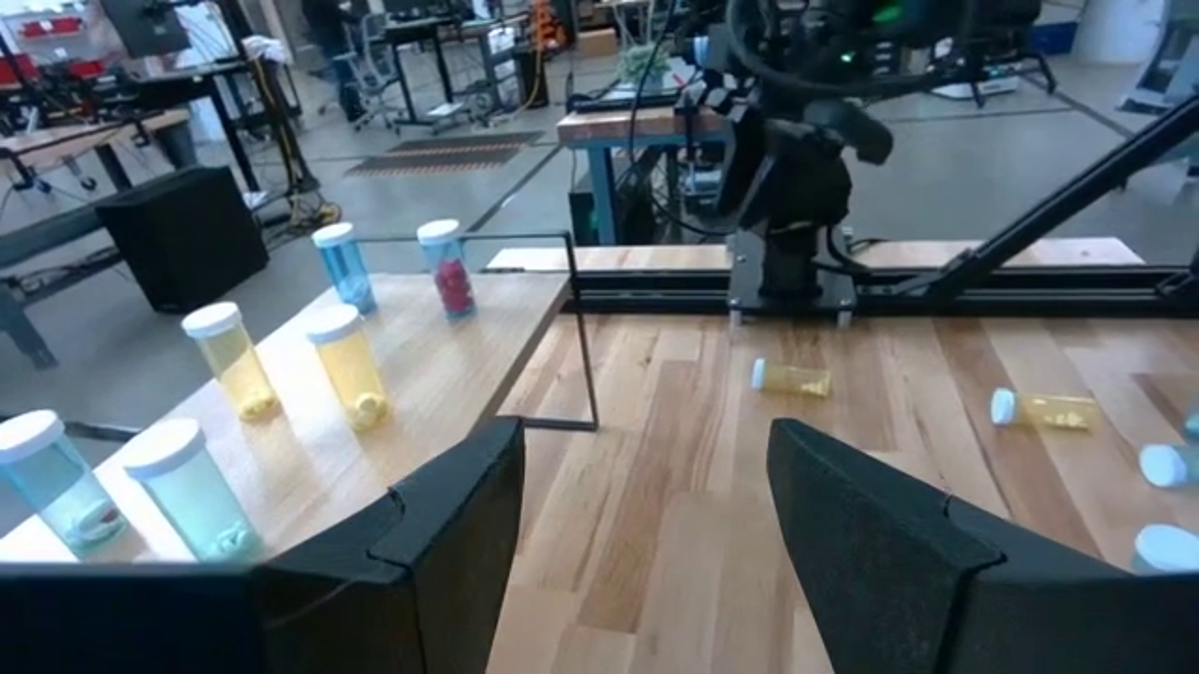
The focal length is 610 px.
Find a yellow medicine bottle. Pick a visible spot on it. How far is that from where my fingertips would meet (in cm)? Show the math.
Where the fingertips would meet: pixel (659, 448), depth ≈ 11.0 cm
Yellow medicine bottle: pixel (1018, 409), depth ≈ 45.4 cm
Ahead = object depth - fingertip depth = 45.4 - 11.0 = 34.4 cm
Right of the fingertips ≈ 30.3 cm
Down from the fingertips ≈ 3.2 cm
Straight-line distance = sqrt(ahead^2 + right^2 + down^2) = sqrt(34.4^2 + 30.3^2 + 3.2^2) = 46.0 cm
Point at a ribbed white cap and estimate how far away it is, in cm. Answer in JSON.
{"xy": [214, 319], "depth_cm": 31.1}
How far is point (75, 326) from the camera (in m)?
2.82
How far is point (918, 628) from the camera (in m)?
0.07
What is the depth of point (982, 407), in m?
0.47
